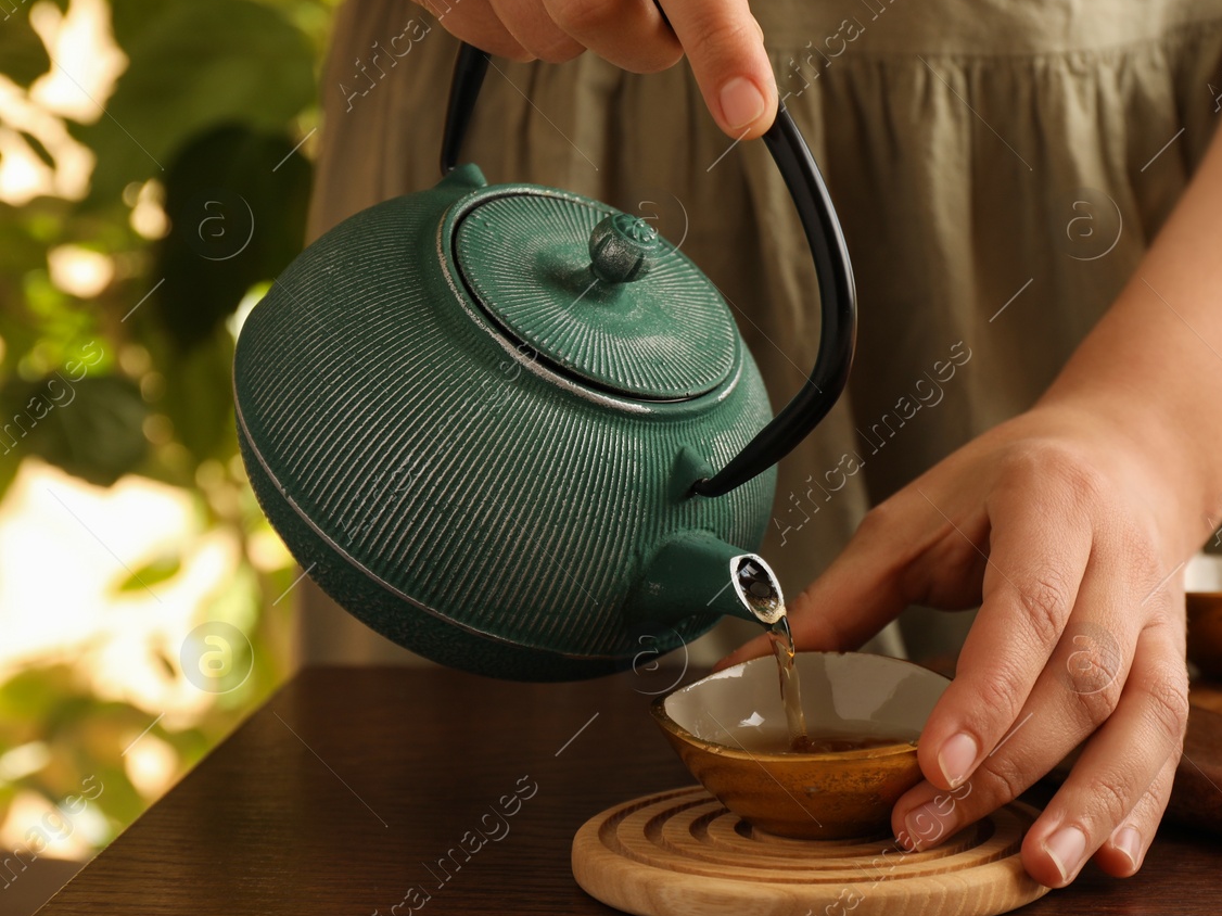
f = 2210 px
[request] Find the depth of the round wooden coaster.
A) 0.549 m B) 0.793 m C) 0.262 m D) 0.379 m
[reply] A
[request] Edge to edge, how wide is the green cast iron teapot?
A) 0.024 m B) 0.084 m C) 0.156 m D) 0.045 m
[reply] C
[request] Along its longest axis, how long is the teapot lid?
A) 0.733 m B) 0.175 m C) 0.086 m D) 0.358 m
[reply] C
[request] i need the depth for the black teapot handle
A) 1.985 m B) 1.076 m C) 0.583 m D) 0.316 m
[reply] C
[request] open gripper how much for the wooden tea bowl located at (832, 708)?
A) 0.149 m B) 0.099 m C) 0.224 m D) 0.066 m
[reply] D
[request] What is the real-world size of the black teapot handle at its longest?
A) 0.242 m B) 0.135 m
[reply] B
